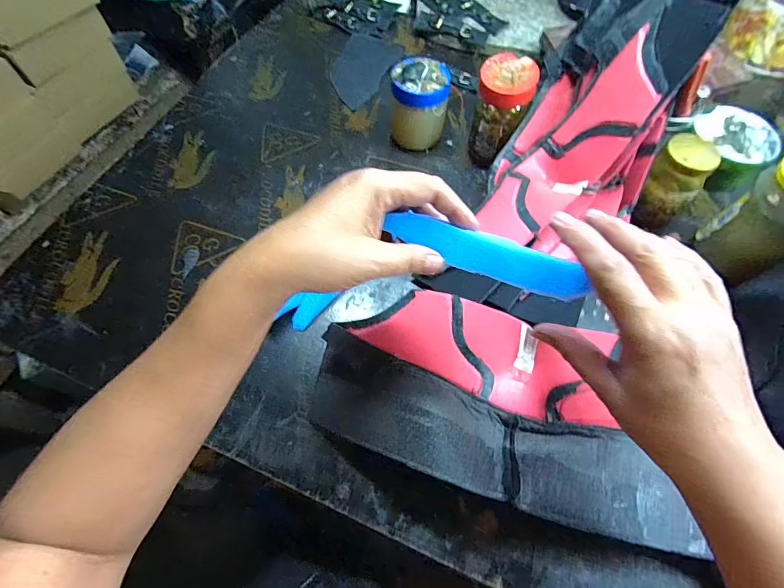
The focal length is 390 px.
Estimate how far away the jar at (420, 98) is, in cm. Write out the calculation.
Opposite edges: (420, 56), (420, 151)
Physical span ~ 12.7 cm
Span in pixels = 151 - 56 = 95 px
Depth = focal length * physical span / span in pixels = 390 * 12.7 / 95 = 52.1 cm
